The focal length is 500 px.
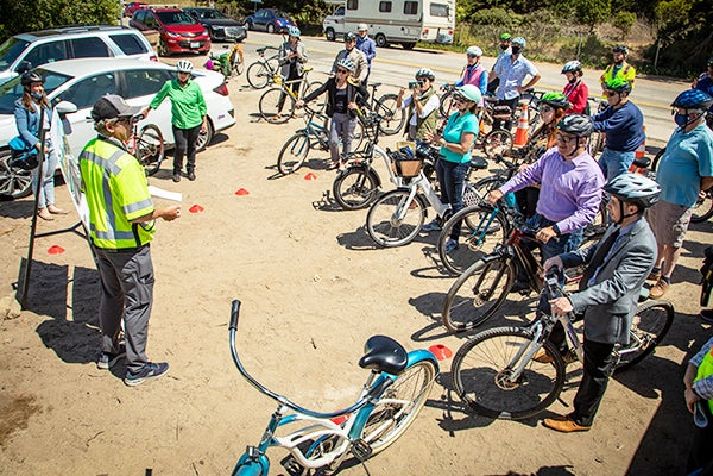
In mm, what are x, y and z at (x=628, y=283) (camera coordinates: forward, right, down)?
(3445, 1859, 313)

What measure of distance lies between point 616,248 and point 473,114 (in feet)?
9.69

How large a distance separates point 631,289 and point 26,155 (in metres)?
7.04

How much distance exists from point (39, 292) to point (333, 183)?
14.6 ft

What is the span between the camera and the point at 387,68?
21078mm

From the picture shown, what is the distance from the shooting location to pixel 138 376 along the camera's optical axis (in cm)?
443

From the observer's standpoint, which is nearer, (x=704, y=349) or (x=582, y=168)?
(x=704, y=349)

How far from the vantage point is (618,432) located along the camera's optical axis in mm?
4195

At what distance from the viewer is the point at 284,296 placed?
5746mm

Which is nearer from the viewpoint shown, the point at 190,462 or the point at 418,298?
the point at 190,462

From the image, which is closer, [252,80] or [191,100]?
[191,100]

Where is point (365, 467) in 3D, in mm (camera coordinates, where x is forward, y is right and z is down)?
(3756, 67, 1707)

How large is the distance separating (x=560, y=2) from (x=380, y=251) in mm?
39821

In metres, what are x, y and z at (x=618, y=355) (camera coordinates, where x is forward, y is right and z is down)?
(4.01, 2.09, 0.93)

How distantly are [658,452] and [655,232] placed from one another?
2792 millimetres

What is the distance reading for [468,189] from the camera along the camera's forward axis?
7.01 meters

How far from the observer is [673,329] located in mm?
5539

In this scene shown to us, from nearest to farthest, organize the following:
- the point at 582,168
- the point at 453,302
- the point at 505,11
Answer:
the point at 582,168 → the point at 453,302 → the point at 505,11

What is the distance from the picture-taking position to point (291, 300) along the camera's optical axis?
5.69 meters

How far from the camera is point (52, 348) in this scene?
4.82m

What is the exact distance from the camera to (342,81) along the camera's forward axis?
819 centimetres

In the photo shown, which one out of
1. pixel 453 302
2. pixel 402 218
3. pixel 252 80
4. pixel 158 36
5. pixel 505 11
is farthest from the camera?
pixel 505 11

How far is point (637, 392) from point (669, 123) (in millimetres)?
12240
